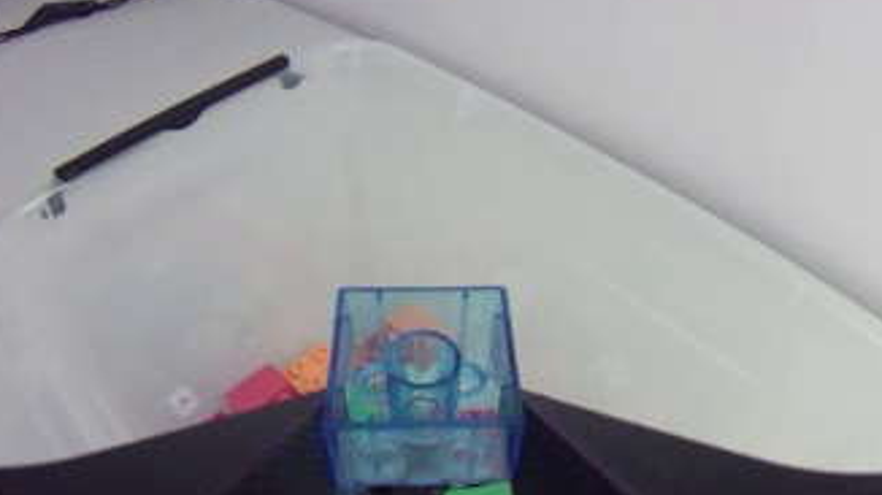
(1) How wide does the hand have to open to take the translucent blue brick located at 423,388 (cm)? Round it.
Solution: 3 cm
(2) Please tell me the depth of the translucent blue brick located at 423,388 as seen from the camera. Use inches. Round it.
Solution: 4 in
